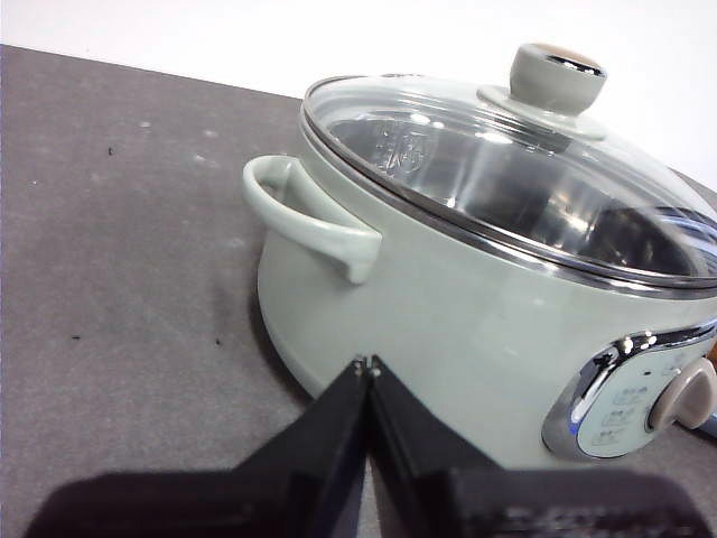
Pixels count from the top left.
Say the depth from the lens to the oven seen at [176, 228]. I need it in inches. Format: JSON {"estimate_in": null}
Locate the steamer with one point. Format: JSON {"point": [448, 314]}
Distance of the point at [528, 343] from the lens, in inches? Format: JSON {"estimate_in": 7.8}
